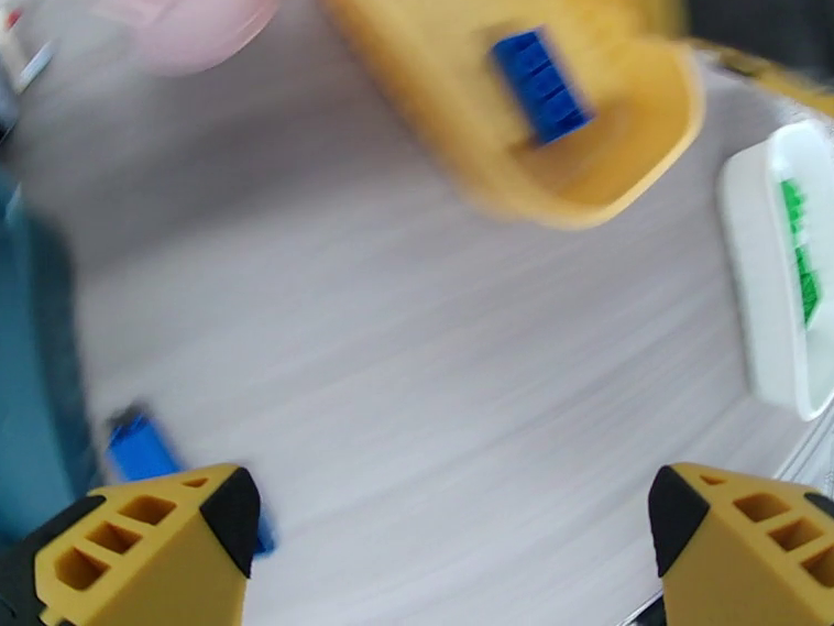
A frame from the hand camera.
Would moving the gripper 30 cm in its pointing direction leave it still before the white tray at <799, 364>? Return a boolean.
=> false
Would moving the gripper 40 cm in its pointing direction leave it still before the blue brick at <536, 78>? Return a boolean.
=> false
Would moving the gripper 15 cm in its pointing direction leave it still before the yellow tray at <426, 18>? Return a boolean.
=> true
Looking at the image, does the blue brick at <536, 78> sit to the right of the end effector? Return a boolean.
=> true
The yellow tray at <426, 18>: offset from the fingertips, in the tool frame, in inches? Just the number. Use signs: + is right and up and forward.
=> [-0.3, 4.4, 8.7]
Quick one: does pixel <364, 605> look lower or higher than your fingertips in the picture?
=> lower
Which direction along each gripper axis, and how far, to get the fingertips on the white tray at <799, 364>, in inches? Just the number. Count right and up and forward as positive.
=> [10.6, -3.5, 5.6]
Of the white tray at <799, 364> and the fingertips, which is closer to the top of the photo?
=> the white tray at <799, 364>
